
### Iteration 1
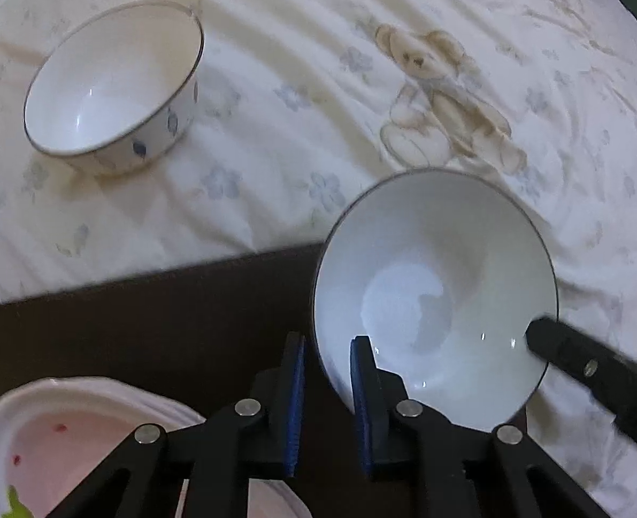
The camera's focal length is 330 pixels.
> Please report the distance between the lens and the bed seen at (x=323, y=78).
That's 18.7 cm.
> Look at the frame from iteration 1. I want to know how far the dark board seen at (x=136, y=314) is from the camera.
14.9 cm from the camera.

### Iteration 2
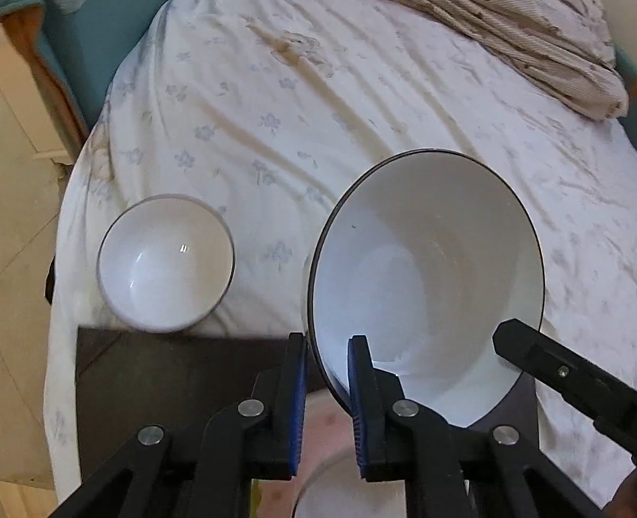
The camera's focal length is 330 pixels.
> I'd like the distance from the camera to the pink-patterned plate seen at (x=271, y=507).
Roughly 19.3 cm from the viewpoint.

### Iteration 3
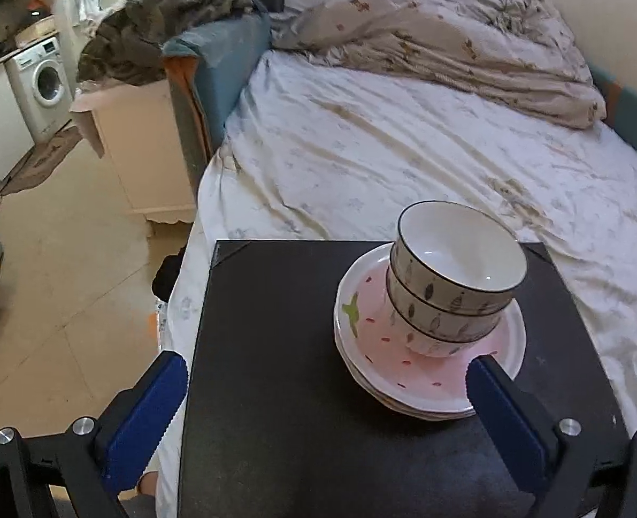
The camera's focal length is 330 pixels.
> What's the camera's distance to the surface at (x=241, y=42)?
I'd say 61.5 cm.
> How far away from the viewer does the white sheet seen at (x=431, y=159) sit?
Approximately 54.8 cm.
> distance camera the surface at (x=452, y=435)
About 24.8 cm from the camera.
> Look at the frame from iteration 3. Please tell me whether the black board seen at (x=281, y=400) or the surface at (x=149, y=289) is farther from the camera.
The surface at (x=149, y=289) is further away.
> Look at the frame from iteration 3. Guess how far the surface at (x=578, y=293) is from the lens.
Depth: 35.0 cm.
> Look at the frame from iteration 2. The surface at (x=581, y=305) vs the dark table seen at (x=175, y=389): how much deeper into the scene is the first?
My estimate is 11.1 cm.
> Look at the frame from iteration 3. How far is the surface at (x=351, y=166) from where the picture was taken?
Approximately 52.8 cm.
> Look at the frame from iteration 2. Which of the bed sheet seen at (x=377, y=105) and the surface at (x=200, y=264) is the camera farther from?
I'd go with the bed sheet seen at (x=377, y=105).
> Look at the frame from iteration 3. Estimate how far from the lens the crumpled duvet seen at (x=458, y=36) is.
Close to 82.0 cm.
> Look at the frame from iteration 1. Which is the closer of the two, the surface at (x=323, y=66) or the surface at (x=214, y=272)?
I'd say the surface at (x=214, y=272).
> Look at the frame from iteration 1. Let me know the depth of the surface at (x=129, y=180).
That's 16.2 cm.
